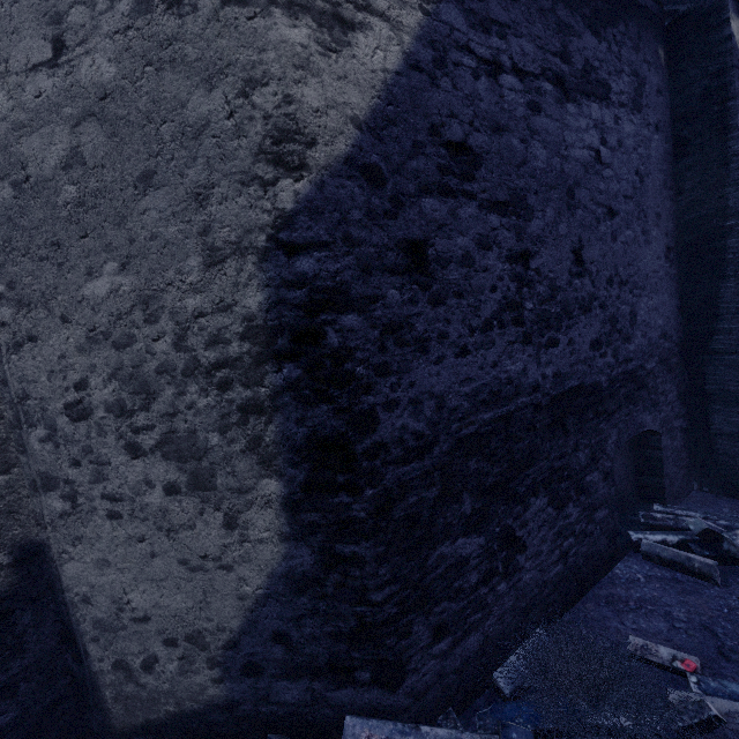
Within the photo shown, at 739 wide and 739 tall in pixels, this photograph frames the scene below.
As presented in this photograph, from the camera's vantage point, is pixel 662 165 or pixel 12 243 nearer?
pixel 12 243

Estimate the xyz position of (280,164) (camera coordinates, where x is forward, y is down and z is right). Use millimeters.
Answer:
(2529, -1403, -613)

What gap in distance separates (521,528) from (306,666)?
2.26 metres

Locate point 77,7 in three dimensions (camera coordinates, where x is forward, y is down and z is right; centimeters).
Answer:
(266, -261, -210)

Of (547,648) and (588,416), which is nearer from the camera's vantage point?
(547,648)

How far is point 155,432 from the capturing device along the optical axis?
2957 mm

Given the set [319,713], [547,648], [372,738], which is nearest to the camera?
[372,738]

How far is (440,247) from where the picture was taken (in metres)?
3.11

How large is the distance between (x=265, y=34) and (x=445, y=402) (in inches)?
115

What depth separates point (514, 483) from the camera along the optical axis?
355 centimetres

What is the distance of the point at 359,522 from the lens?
273cm

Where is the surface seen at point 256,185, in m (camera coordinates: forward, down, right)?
(2.57, -1.28, -0.78)

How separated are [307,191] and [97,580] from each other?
3.71 meters

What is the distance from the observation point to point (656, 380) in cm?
523

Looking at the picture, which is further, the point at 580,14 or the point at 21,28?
the point at 580,14

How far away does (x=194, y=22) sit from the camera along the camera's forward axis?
2521 mm

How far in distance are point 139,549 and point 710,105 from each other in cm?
857

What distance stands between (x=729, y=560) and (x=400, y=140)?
18.9ft

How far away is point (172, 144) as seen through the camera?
2.65 meters

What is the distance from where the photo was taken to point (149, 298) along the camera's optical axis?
9.28 feet

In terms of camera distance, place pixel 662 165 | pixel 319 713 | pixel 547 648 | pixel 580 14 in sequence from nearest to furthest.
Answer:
pixel 319 713 < pixel 547 648 < pixel 580 14 < pixel 662 165

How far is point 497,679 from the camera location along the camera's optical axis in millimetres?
3279

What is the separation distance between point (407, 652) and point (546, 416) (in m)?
2.50
